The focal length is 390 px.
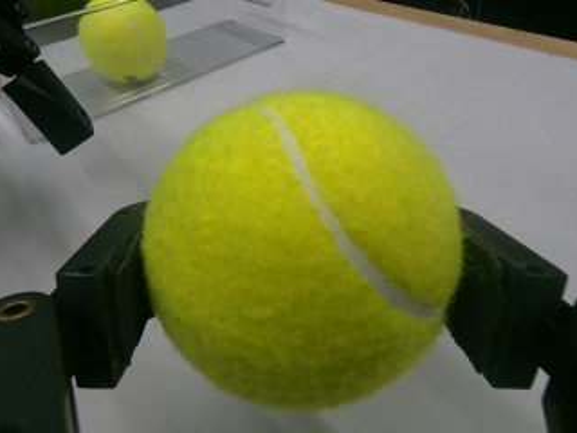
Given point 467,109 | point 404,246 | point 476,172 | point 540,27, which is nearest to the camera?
point 404,246

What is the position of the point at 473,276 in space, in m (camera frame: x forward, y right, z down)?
(0.082, 0.037, 0.012)

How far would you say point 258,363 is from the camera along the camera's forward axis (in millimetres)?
52

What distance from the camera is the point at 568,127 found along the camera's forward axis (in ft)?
0.874

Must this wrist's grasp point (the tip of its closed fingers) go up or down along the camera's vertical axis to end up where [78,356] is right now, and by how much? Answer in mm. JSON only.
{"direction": "down", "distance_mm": 19}

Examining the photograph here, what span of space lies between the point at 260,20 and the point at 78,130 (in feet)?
0.727

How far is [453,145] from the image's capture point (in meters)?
0.252

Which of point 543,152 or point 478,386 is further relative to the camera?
point 543,152

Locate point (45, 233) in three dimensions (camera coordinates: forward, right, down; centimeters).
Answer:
(19.8, -12.9, 0.9)

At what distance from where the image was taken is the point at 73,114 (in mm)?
182

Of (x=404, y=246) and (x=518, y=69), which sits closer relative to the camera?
(x=404, y=246)

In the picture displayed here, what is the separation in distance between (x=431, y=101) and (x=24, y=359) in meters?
0.297

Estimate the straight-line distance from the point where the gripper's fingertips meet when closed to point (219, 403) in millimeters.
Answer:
70

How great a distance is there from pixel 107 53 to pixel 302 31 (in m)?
0.207

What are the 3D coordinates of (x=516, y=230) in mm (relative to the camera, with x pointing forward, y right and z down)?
(200, 111, 7)

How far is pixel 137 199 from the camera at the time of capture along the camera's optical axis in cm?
21.7

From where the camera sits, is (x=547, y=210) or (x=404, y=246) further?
(x=547, y=210)

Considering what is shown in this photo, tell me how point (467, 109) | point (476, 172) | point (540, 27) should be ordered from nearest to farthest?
point (476, 172) < point (467, 109) < point (540, 27)

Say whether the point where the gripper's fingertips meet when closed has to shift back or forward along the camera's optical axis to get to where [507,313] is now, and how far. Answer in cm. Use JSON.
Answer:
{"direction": "back", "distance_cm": 4.0}

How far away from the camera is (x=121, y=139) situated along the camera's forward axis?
0.855 feet

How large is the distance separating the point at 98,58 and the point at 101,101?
31 mm

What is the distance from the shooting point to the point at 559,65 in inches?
13.09

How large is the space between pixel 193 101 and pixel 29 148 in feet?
0.394

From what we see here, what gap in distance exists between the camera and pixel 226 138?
53 mm

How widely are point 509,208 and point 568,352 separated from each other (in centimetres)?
16.3

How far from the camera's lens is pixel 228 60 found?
1.126ft

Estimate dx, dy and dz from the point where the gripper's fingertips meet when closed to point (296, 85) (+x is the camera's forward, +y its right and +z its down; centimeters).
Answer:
(20.2, 0.6, -11.1)
